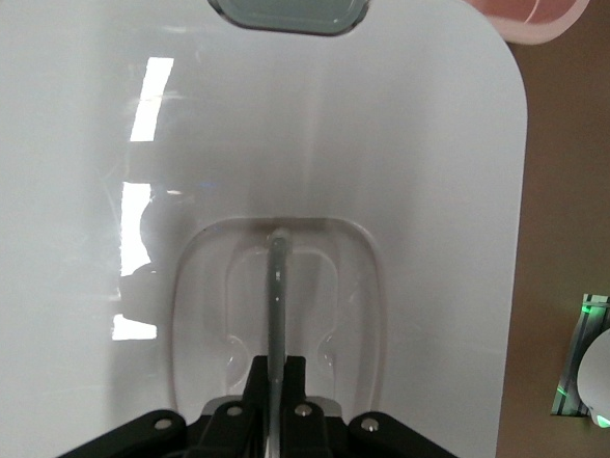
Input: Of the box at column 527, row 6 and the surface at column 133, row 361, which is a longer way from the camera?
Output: the box at column 527, row 6
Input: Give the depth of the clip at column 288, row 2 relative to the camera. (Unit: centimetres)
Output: 16.2 cm
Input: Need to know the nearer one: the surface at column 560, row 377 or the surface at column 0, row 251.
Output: the surface at column 0, row 251
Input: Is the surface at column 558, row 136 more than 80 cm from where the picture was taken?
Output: nope
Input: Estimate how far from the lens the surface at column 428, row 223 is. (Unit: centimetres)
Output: 18.7 cm
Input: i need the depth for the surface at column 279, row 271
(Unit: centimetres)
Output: 16.8 cm
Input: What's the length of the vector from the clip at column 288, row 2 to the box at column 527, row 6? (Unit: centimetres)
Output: 28.8 cm
